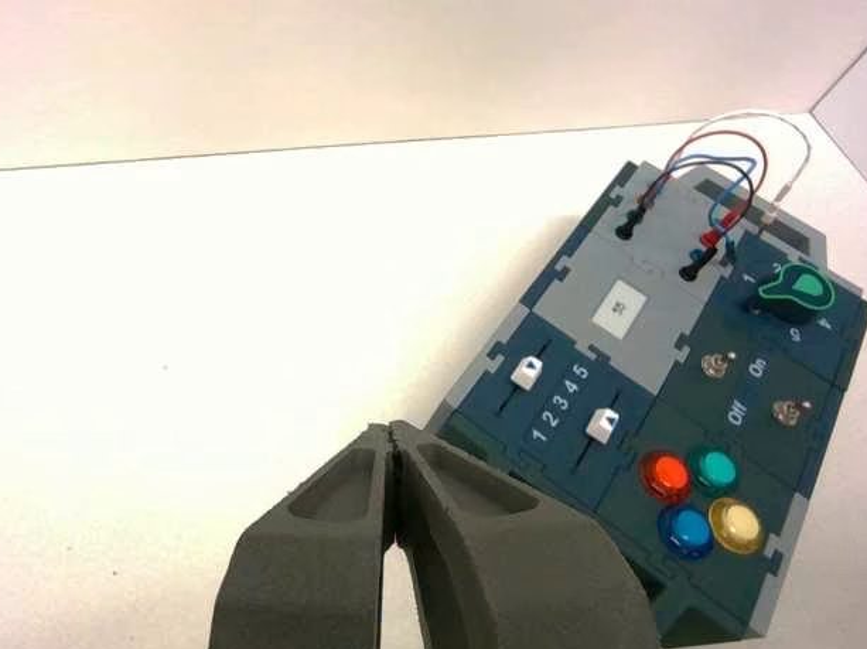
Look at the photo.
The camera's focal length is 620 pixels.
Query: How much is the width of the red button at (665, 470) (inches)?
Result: About 1.1in.
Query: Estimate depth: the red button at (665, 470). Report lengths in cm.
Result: About 37.4cm.
